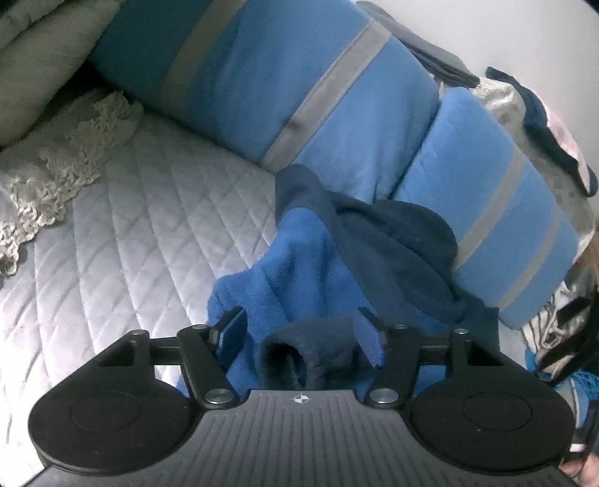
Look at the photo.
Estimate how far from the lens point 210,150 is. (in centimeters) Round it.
36 centimeters
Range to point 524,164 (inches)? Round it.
16 inches
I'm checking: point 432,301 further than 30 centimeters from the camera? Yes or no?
Yes
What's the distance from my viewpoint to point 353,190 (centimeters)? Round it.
40 centimeters
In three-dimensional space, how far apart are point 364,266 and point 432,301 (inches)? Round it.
6 inches
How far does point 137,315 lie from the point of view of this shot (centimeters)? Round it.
19 centimeters
